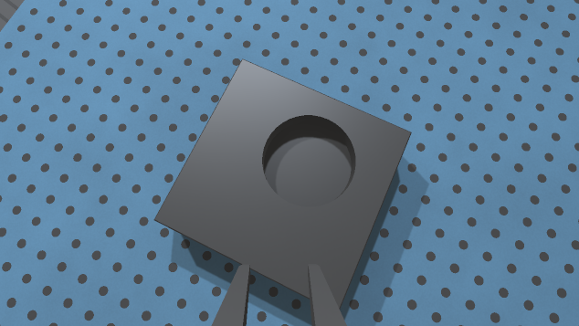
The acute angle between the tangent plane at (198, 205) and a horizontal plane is 0 deg.
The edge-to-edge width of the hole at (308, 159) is 1.5 in.
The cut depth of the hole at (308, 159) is 0.4 in.
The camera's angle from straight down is 11 deg.
